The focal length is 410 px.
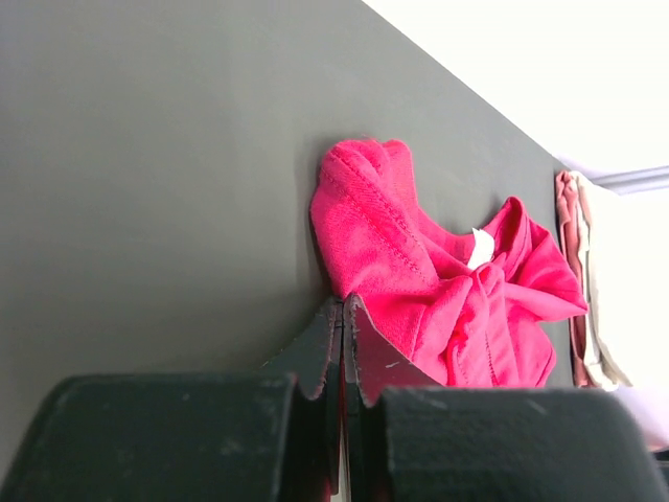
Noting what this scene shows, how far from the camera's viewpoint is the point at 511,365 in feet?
0.71

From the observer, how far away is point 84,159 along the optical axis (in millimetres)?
90

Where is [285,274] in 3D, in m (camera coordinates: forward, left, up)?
(0.135, 0.018, -0.008)

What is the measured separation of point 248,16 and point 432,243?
0.381 feet

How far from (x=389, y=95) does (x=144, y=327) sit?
0.15 m

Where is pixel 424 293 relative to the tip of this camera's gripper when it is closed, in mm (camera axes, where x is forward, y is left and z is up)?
(8, -32, 3)

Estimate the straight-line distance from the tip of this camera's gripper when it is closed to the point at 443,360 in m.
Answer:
0.05

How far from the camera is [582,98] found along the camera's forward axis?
12.24 inches

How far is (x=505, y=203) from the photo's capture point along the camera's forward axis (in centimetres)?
29.7

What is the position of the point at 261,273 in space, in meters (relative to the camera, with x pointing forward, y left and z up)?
(0.127, 0.024, -0.007)

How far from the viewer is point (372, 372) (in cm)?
7.8

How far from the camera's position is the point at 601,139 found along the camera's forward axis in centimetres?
41.8

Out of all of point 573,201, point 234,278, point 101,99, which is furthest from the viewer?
point 573,201

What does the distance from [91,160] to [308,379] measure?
6.8 centimetres

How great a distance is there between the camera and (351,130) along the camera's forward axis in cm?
17.0

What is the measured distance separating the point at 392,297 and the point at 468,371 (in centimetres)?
6.0

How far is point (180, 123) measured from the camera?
109 millimetres

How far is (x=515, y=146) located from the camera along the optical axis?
36.2 cm

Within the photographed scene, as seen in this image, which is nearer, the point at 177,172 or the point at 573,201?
the point at 177,172

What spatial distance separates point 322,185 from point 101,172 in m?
0.07

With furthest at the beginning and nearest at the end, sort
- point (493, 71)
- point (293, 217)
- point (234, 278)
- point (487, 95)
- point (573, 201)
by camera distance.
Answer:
point (573, 201)
point (487, 95)
point (493, 71)
point (293, 217)
point (234, 278)

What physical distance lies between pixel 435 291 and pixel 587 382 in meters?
0.44

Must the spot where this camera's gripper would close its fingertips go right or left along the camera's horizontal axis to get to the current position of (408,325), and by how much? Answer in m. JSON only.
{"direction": "right", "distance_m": 0.024}

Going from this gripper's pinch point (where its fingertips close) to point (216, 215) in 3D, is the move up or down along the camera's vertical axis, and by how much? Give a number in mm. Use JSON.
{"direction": "up", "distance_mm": 29}

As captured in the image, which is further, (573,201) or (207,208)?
(573,201)

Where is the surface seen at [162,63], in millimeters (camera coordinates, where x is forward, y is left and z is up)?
(106, 46, 49)

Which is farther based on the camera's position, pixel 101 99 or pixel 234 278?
pixel 234 278
